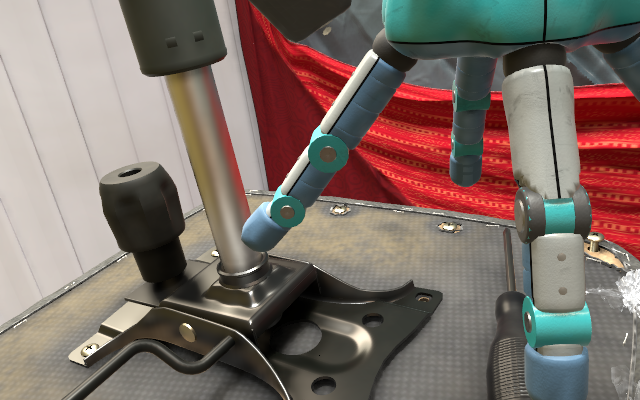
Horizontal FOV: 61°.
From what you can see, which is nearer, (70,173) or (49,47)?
(49,47)

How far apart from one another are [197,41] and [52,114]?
3.663 feet

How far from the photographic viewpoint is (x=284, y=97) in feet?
4.55

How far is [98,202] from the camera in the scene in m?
1.37

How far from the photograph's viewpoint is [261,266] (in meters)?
0.36

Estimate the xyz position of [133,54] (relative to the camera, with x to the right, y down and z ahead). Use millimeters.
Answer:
(-449, -350, 1304)

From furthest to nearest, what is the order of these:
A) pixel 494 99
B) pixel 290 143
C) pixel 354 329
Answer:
pixel 290 143, pixel 494 99, pixel 354 329

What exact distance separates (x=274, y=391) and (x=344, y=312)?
78 millimetres

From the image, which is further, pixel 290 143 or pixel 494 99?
pixel 290 143

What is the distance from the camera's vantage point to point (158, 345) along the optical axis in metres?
0.32

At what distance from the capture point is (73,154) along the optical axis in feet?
4.28

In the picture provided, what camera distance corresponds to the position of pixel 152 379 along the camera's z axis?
362 mm

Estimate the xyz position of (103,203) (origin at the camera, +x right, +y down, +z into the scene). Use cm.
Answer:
(-15.5, 0.2, 38.8)

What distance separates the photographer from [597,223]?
1009mm

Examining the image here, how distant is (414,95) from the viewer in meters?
1.12

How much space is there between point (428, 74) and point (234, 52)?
522 millimetres

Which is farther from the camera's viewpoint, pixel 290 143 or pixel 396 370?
pixel 290 143

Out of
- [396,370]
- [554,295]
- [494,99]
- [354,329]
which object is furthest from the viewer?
[494,99]

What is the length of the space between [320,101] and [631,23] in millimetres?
1170

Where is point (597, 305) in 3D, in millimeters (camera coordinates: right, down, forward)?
(189, 72, 369)

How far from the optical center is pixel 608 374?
12.39 inches

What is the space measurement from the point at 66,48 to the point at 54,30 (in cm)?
4.4

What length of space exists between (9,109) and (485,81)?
124.6 centimetres
